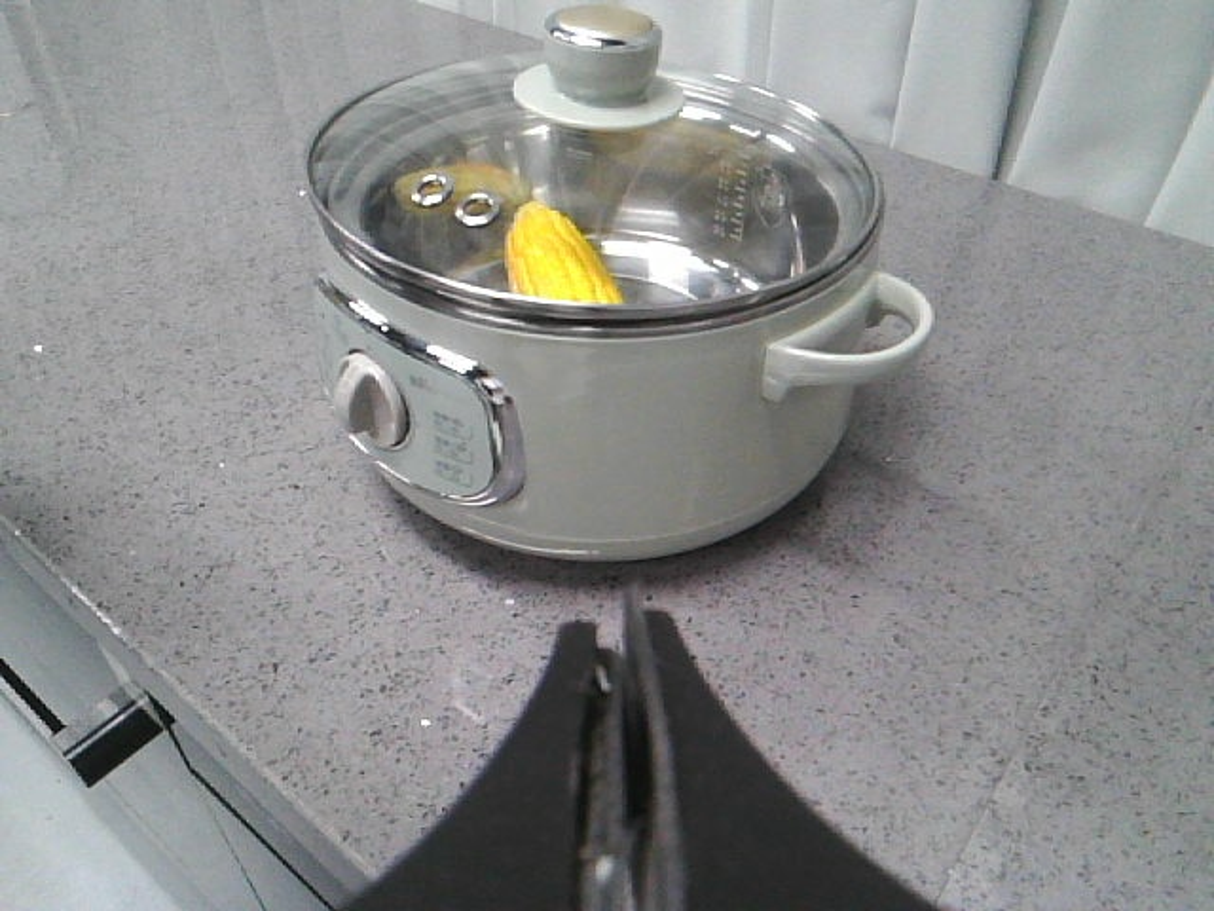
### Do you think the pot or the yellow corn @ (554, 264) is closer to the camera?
The pot

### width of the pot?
242 millimetres

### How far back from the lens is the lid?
444 millimetres

